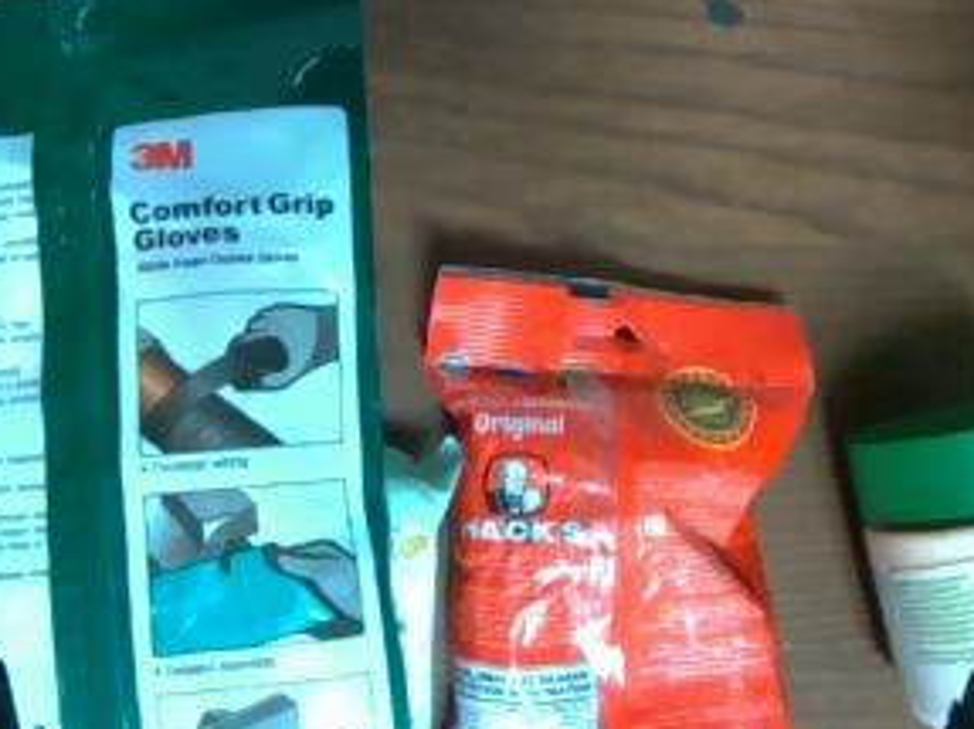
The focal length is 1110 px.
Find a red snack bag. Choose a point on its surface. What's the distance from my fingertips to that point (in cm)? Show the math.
Where the fingertips would meet: at (466, 721), depth ≈ 9.5 cm
Red snack bag: at (622, 391), depth ≈ 30.4 cm
Ahead = object depth − fingertip depth = 30.4 − 9.5 = 20.9 cm
Right of the fingertips ≈ 4.1 cm
Down from the fingertips ≈ -1.7 cm
Distance = √(ahead² + right² + down²) = √(20.9² + 4.1² + (-1.7)²) = 21.4 cm
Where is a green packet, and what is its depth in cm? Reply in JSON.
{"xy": [123, 415], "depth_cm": 26.9}
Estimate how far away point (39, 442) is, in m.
0.271
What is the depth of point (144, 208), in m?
0.276
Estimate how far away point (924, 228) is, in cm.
35.9
